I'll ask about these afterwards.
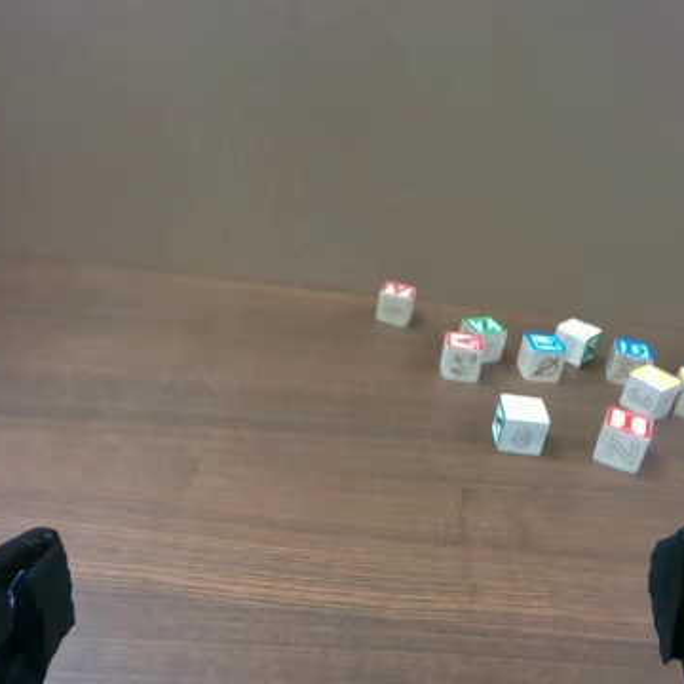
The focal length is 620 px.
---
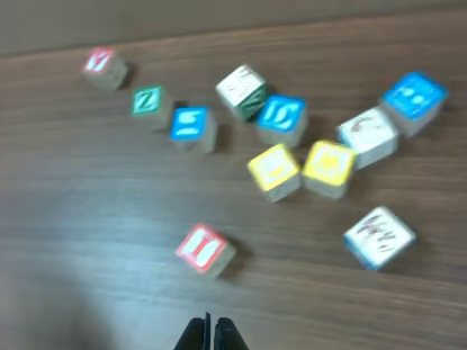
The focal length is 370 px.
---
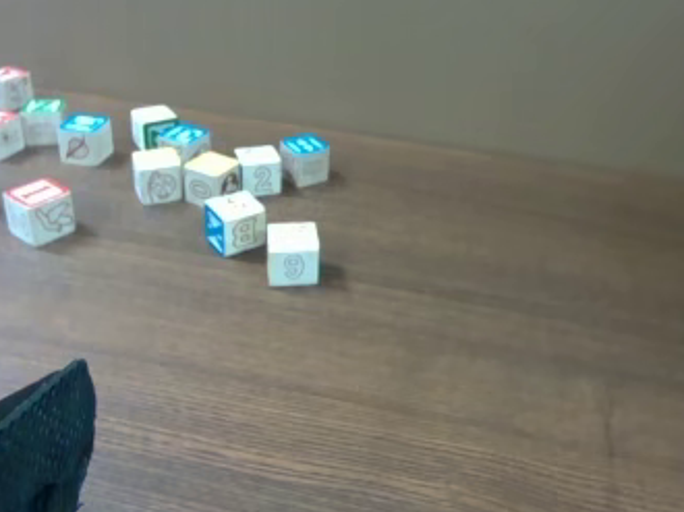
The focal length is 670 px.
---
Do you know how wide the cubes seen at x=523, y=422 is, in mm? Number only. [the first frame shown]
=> 38
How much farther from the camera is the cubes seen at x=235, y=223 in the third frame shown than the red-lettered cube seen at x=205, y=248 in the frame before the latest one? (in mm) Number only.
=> 151
